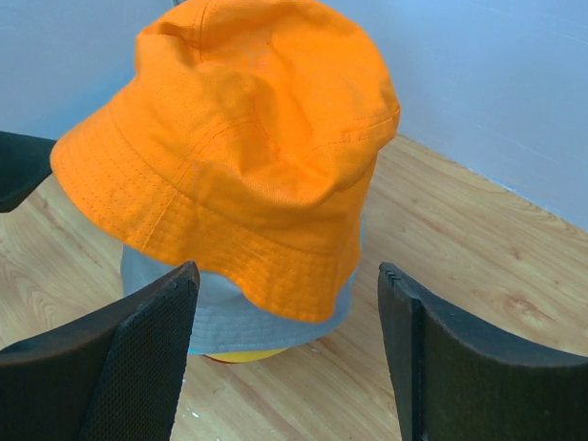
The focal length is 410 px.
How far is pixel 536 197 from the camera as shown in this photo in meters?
0.552

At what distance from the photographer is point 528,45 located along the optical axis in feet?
1.395

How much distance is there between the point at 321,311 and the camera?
0.900 ft

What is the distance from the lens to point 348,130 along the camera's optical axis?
227 millimetres

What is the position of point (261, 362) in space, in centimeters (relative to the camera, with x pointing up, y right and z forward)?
(-16.7, -3.8, 48.5)

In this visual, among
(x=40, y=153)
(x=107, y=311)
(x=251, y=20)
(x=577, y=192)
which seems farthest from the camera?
(x=577, y=192)

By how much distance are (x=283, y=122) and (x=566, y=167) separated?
0.419 meters

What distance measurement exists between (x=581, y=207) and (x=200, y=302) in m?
0.495

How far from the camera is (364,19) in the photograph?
54.7 centimetres

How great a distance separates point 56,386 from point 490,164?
1.983ft

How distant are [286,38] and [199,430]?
0.408 m

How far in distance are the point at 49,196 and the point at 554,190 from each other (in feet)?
2.418

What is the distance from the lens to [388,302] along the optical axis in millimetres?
128

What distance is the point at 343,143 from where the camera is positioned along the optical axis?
0.742ft

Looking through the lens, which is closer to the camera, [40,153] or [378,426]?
[40,153]

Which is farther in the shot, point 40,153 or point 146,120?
point 40,153

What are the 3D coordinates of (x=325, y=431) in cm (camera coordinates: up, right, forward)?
(-22.7, 3.5, 43.9)

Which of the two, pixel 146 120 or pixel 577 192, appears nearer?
pixel 146 120

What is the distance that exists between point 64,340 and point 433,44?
1.748 ft

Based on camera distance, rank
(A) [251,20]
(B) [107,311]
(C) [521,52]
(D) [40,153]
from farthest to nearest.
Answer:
(C) [521,52] > (D) [40,153] > (A) [251,20] > (B) [107,311]

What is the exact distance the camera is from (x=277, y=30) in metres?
0.265

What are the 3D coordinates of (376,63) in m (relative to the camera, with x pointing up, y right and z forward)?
(0.096, 0.051, 0.250)

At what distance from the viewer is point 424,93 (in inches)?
22.17
